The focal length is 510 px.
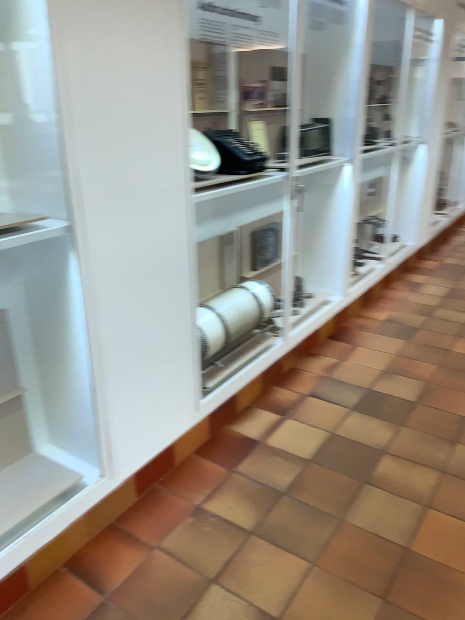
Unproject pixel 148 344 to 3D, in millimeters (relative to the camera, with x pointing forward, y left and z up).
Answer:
(2002, 326, -158)

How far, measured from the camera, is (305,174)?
3398 millimetres

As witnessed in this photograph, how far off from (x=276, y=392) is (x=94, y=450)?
116cm

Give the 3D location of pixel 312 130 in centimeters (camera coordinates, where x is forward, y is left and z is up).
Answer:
(325, -51, 109)

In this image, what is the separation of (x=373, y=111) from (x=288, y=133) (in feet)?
2.06

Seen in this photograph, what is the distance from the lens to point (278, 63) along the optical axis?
3.30 m

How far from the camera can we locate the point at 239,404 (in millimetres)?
2730

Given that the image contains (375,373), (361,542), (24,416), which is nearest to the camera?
(361,542)

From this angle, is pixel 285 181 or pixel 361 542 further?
pixel 285 181

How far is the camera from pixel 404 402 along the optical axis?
273 cm

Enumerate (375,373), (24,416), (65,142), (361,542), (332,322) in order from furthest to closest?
(332,322) → (375,373) → (24,416) → (361,542) → (65,142)

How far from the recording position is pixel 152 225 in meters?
1.93

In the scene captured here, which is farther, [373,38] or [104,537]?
[373,38]

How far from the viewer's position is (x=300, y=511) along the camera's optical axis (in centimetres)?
201

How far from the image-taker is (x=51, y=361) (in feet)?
6.39

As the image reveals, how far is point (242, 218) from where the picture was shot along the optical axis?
2.99 metres

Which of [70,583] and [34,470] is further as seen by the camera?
[34,470]

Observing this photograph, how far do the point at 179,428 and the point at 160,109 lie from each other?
52.2 inches

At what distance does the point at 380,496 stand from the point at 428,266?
3.34 meters

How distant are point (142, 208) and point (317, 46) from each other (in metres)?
2.02

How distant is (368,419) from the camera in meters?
2.60

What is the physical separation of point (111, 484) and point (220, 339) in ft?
3.01

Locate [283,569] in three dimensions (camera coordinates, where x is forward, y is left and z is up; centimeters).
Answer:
(176, -18, -91)
